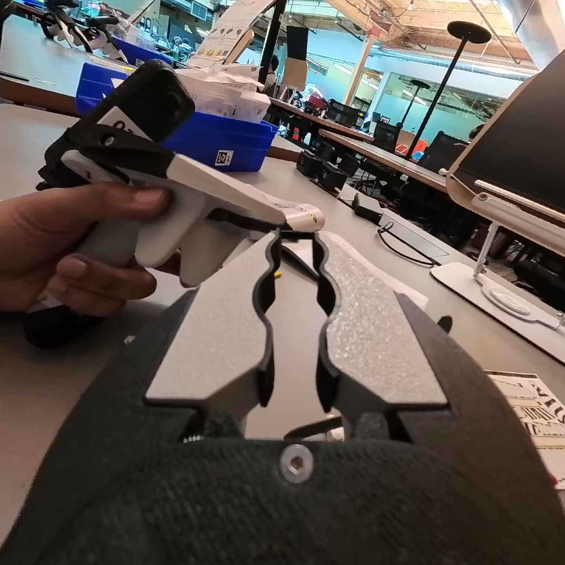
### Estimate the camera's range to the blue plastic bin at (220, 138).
50.8 cm.

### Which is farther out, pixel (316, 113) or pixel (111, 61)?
Pixel (316, 113).

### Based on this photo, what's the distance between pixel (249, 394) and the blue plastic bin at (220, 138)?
52.7 cm.

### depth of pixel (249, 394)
7.3 cm.

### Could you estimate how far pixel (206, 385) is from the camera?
6.9 cm.

